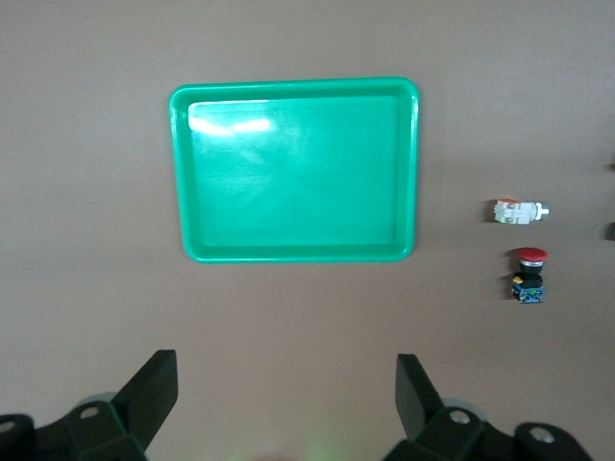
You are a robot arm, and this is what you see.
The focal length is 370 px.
Operator: how wide would u say the green tray is
Robot: 13.3 in
